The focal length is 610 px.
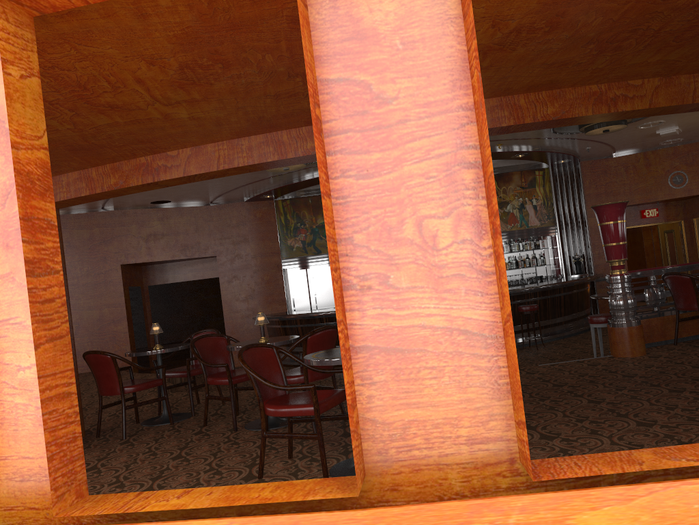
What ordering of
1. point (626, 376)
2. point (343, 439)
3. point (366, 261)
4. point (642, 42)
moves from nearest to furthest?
point (366, 261) → point (642, 42) → point (343, 439) → point (626, 376)

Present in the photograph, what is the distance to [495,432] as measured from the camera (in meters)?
1.63

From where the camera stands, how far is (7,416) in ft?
6.06

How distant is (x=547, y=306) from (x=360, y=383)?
1024cm

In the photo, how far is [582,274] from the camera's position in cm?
1317

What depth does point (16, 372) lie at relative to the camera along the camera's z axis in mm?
1840

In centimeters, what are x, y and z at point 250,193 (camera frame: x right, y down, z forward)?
(-207, -160, 1261)

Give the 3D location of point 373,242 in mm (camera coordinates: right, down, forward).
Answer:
(65, -79, 1665)

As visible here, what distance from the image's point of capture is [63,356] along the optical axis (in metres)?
1.76

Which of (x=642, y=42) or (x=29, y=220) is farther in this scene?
(x=642, y=42)

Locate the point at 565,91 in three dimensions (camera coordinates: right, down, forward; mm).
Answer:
(1449, -1198, 4059)

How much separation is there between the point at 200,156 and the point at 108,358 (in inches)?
85.5

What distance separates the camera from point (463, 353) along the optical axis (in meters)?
1.64

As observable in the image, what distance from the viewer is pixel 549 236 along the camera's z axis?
13.8 m

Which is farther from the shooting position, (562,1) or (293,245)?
(293,245)

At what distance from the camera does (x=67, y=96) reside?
10.1ft

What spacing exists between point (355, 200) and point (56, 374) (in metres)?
0.98

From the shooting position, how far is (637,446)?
11.4 ft

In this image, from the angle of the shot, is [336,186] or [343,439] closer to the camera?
[336,186]

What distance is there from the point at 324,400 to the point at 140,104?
78.6 inches

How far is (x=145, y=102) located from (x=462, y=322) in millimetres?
2429

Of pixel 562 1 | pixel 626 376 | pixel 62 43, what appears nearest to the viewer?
pixel 62 43

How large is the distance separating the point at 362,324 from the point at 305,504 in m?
0.53
